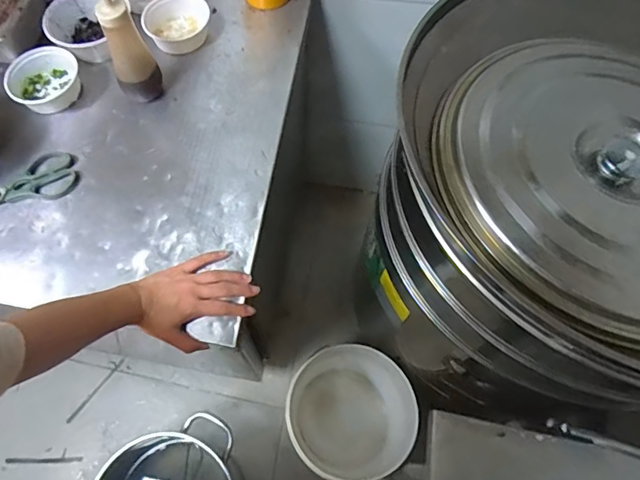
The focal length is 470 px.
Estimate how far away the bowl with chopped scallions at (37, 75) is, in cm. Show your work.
Edges: (2, 80), (81, 80)
Actual size ≈ 13.6 cm
Size in pixels = 81 - 2 = 79 px
Distance from the camera = focal length · actual size / size in pixels = 470 · 13.6 / 79 = 80.9 cm
